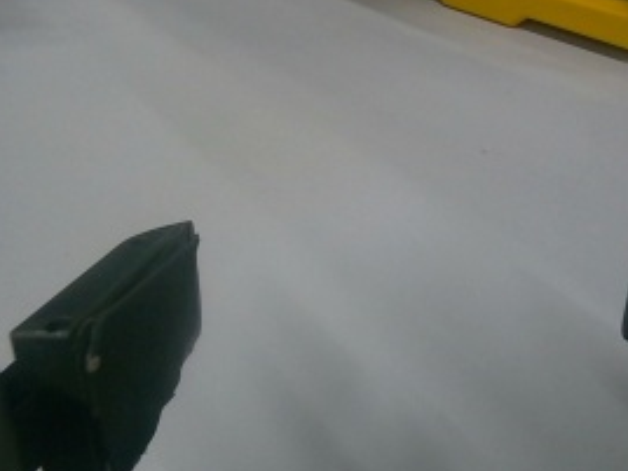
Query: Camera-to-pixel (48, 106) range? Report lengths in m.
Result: That's 0.290 meters.
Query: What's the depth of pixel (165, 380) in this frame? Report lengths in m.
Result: Somewhere near 0.081 meters.
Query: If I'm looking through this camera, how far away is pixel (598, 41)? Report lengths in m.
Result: Roughly 0.253 meters.
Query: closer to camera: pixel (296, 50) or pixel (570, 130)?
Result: The nearer one is pixel (570, 130).
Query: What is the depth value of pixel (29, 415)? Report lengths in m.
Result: Close to 0.067 meters.
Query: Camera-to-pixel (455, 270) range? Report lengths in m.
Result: Around 0.173 meters.
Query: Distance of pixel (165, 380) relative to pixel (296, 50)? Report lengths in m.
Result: It's about 0.247 meters.
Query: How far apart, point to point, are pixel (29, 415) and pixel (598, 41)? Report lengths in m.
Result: About 0.291 meters.
